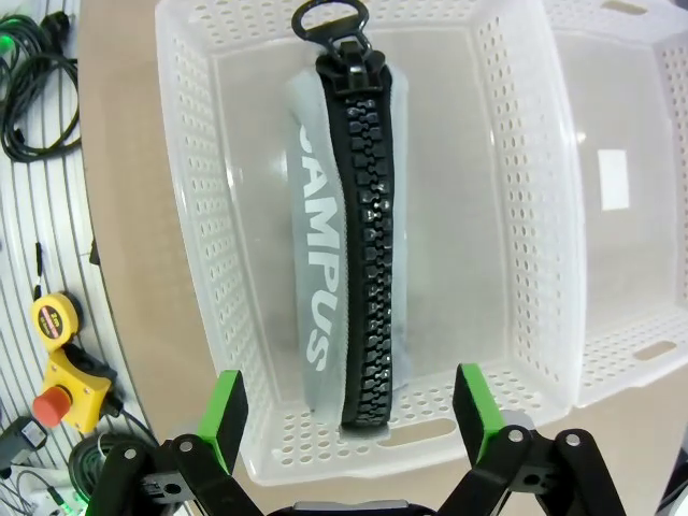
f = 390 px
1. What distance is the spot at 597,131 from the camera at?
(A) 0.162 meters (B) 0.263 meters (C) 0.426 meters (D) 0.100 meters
B
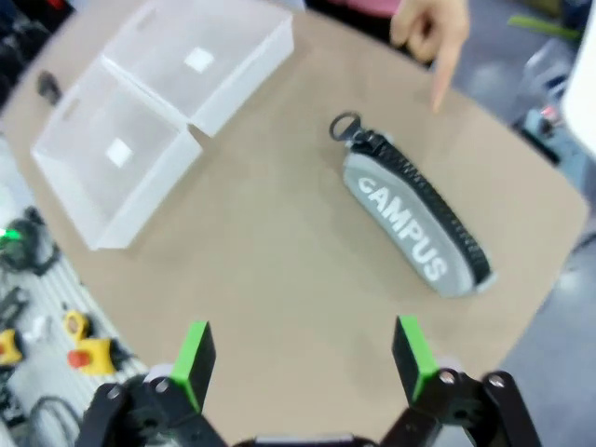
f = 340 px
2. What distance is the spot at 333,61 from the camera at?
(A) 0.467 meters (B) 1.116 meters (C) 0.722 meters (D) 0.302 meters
A
